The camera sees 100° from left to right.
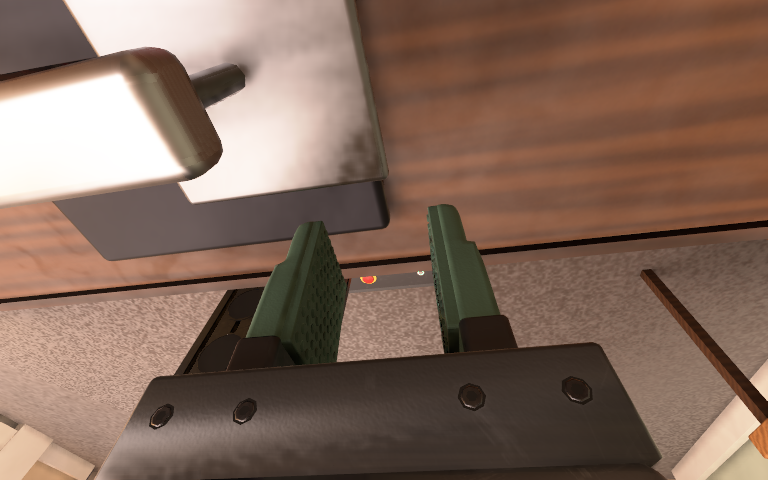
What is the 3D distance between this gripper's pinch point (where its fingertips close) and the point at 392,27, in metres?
0.107

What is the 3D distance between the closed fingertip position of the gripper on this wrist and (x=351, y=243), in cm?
10.5

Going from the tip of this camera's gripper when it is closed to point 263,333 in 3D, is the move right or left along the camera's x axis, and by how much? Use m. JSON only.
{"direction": "left", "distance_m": 0.031}

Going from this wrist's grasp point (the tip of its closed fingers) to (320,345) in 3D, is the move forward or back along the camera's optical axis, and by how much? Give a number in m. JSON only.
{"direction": "back", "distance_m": 0.030}

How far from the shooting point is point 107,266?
0.874ft

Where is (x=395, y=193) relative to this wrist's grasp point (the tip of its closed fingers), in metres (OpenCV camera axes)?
(0.008, -0.034, 0.075)

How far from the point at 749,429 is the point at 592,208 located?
2.308 m

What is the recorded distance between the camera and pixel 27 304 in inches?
12.02

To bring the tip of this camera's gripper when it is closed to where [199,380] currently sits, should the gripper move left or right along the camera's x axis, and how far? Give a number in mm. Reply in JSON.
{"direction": "left", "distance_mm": 39}

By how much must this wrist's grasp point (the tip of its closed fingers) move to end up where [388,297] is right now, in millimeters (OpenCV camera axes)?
(19, 236, 1219)

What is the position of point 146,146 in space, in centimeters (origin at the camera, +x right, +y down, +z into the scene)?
(-3.0, -1.2, 4.0)

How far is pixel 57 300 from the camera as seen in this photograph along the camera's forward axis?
298 millimetres

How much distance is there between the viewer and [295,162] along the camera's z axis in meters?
0.082

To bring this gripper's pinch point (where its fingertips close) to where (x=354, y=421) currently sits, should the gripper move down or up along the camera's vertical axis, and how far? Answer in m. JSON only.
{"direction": "down", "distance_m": 0.028}

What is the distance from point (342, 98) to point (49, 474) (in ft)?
14.060

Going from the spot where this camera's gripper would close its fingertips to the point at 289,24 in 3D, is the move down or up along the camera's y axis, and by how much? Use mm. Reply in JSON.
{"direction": "up", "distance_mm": 47}

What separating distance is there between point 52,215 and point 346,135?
28.5 centimetres

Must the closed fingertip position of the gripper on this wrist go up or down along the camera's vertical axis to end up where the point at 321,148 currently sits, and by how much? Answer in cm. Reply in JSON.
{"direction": "up", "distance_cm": 2.7}

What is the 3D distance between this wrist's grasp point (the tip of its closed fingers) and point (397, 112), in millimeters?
87

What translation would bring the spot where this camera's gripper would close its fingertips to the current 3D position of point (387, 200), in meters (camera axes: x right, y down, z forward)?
(0.003, -0.030, 0.079)
